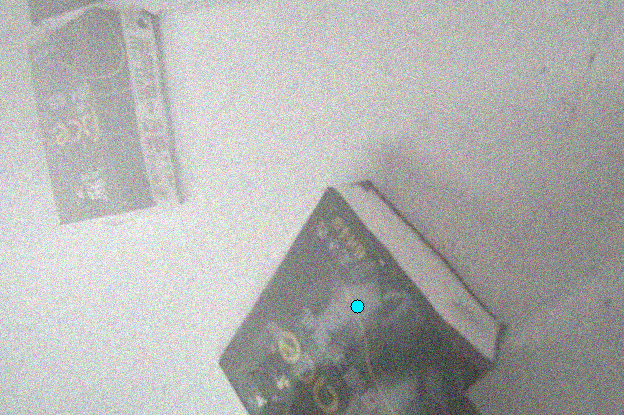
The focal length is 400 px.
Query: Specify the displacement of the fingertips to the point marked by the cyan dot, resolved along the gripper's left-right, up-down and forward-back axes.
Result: 1 millimetre right; 30 millimetres up; 0 millimetres forward
